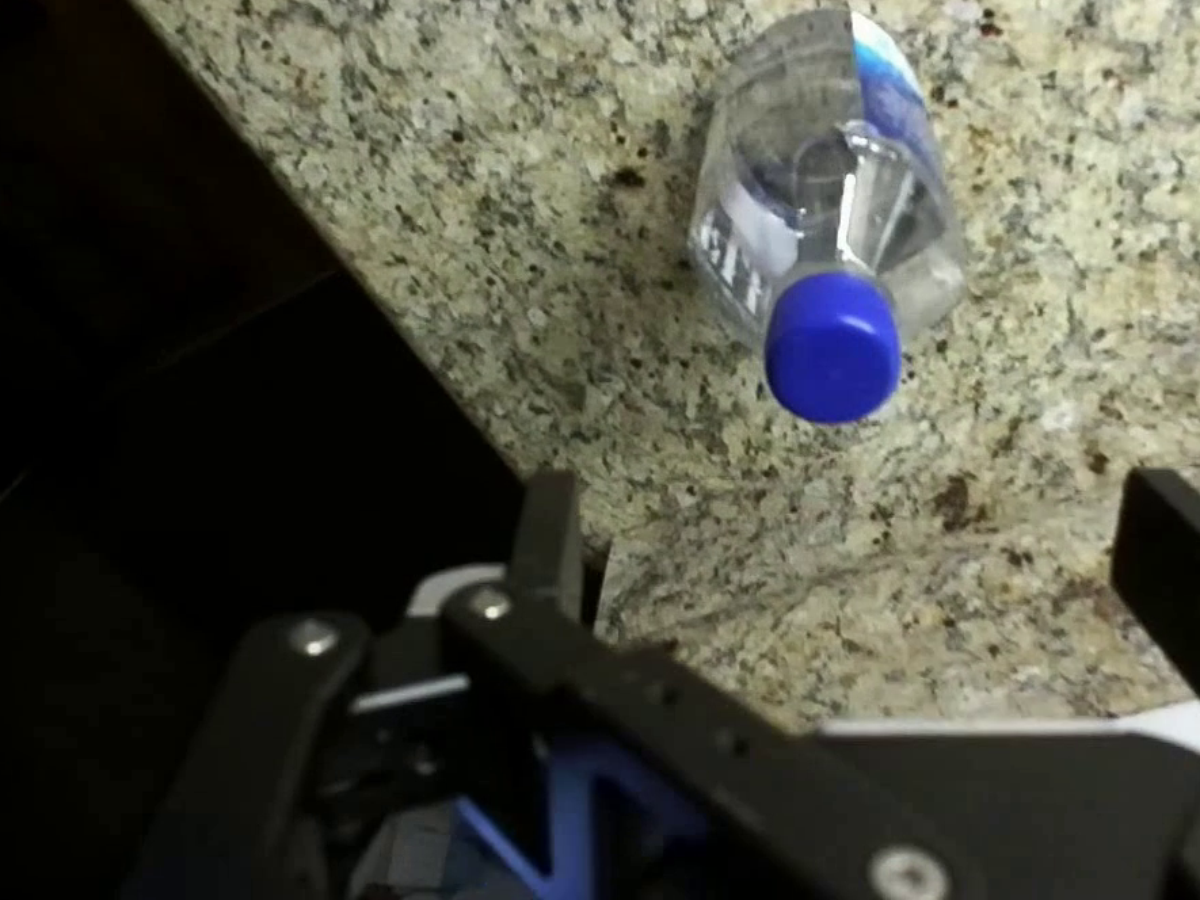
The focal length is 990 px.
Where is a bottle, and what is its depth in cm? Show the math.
Position in the image: (830, 222)
Edge pixels: (692, 251), (945, 188)
Size in the image = √((945 − 692)² + (251 − 188)²) = 261 px
Actual size ≈ 6.7 cm
Distance = focal length × actual size / size in the image = 990 × 6.7 / 261 = 25.4 cm
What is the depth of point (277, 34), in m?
0.367
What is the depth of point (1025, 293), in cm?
39.9
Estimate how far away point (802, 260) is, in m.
0.235
